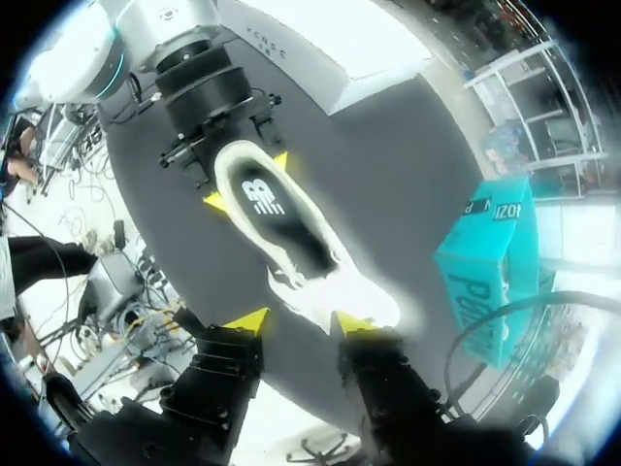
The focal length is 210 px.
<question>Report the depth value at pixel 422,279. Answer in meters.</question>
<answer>0.34 meters</answer>
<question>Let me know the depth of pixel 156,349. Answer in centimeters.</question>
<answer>67 centimeters</answer>
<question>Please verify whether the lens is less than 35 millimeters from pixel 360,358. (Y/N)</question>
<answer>N</answer>
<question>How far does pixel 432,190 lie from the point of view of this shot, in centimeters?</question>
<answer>34 centimeters</answer>
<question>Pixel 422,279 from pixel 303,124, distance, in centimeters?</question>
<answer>35 centimeters</answer>
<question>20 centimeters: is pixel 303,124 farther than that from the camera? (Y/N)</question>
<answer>Y</answer>
